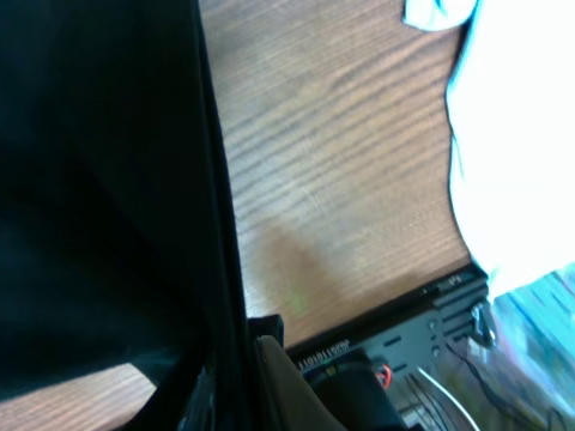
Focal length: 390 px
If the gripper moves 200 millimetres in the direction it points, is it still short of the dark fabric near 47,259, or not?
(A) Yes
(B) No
(B)

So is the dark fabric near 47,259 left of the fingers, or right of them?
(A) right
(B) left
(B)

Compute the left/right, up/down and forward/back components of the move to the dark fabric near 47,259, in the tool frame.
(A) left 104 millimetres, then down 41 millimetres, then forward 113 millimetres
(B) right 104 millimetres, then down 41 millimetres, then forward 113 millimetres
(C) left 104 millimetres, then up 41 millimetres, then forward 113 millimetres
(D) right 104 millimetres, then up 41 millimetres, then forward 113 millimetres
(A)

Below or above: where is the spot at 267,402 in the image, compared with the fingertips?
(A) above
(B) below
(B)

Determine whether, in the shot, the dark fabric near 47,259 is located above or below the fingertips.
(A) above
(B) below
(A)

